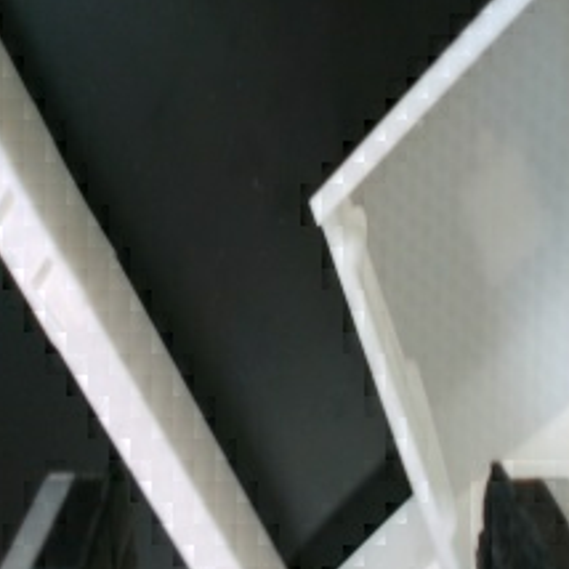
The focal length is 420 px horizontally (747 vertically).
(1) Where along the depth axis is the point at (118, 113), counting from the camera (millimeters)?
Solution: 191
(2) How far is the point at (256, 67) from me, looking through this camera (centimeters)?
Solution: 18.4
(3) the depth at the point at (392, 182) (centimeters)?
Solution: 18.3
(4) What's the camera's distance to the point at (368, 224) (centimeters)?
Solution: 19.0
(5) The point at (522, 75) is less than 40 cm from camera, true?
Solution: Yes
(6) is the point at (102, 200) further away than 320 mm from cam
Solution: No
